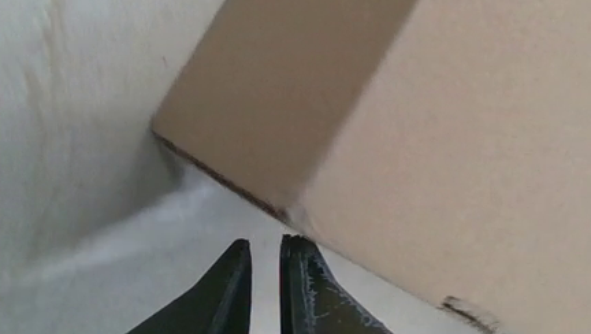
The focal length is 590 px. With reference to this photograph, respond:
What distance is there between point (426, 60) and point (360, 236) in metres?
0.041

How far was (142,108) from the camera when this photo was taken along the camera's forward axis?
0.149m

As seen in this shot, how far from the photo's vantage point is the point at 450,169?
13.8 cm

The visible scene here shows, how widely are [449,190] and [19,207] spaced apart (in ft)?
0.333

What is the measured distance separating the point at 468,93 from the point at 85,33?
8.9cm

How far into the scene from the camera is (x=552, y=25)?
143 mm

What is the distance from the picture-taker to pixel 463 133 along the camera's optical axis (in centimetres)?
13.7

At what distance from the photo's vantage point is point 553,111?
15.3 centimetres

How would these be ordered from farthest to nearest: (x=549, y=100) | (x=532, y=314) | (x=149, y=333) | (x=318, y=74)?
(x=532, y=314), (x=549, y=100), (x=318, y=74), (x=149, y=333)

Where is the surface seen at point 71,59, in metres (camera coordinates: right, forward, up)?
(-0.051, 0.135, 0.025)

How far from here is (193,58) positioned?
0.498 feet

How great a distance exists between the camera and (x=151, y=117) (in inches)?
5.96

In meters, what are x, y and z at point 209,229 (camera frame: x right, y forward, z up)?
(-0.025, 0.174, -0.018)

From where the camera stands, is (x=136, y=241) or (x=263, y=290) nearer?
(x=136, y=241)

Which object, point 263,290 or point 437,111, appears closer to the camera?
point 437,111

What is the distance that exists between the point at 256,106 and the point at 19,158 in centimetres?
5.5

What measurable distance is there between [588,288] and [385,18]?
5.07 inches

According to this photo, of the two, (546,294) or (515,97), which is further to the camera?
(546,294)

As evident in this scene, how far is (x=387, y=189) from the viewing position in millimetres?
130

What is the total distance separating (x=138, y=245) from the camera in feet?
0.529

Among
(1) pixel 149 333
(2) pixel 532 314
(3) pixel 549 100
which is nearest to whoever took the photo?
(1) pixel 149 333

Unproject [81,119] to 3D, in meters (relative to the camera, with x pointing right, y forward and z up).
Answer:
(-0.051, 0.141, 0.011)
